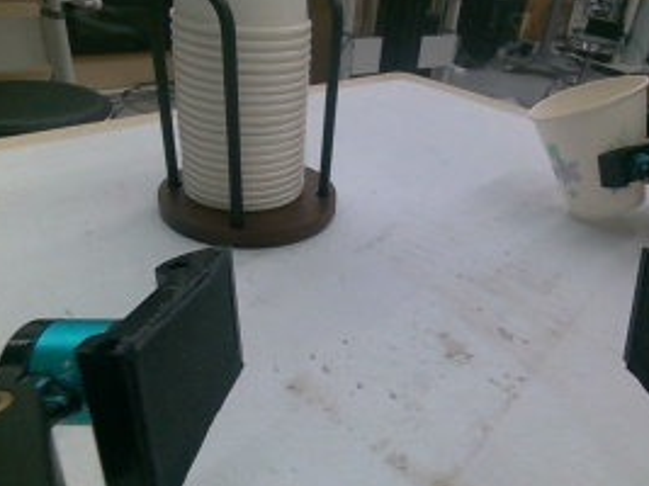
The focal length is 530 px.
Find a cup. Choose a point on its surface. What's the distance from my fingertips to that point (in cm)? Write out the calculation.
Where the fingertips would meet: pixel (431, 307), depth: about 11.4 cm
Cup: pixel (589, 120), depth: about 33.7 cm
Ahead = object depth - fingertip depth = 33.7 - 11.4 = 22.3 cm
Right of the fingertips: about 12.0 cm
Down from the fingertips: about -10.5 cm
Distance = sqrt(ahead^2 + right^2 + down^2) = sqrt(22.3^2 + 12.0^2 + (-10.5)^2) = 27.4 cm
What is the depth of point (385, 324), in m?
0.254
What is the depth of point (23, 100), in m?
1.024
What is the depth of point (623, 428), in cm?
21.7
